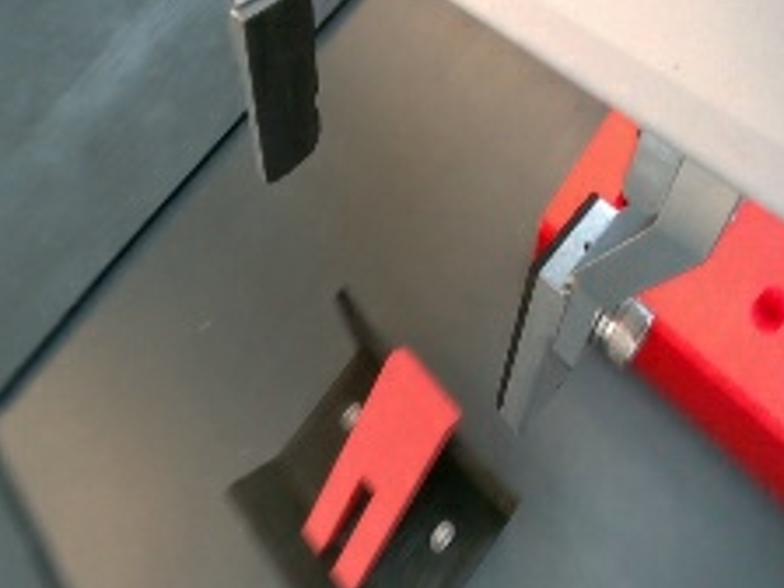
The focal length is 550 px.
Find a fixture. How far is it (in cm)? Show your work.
Pixel: (379, 540)
Endpoints: (340, 451), (413, 493)
Size in pixels = √((413 − 340)² + (493 − 451)²) = 84 px
Real size ≈ 4.4 cm
Distance = focal length × real size / size in pixels = 550 × 4.4 / 84 = 28.8 cm
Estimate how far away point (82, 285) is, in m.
0.389
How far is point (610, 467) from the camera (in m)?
0.314
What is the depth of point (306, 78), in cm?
14.5
